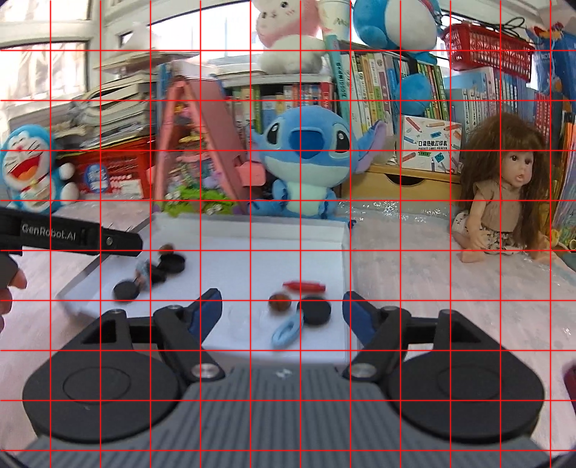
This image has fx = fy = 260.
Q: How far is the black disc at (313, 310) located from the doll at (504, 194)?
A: About 35.8 centimeters.
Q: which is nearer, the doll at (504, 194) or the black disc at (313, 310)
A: The black disc.
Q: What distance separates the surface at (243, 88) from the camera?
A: About 46.3 centimeters.
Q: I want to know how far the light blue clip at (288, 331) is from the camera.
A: About 22.6 centimeters.
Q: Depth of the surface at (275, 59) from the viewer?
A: About 45.4 centimeters.
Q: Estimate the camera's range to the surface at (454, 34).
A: About 35.9 centimeters.
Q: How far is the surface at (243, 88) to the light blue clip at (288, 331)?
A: About 43.9 centimeters.
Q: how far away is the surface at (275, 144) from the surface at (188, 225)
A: About 18.0 centimeters.
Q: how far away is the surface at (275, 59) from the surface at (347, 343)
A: About 50.0 centimeters.
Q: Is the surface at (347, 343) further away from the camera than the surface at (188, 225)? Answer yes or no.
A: No.
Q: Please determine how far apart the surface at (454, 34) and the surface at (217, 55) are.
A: About 65.9 centimeters.
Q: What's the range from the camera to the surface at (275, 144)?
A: About 36.9 centimeters.
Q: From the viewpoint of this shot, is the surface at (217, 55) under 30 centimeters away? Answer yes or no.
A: No.
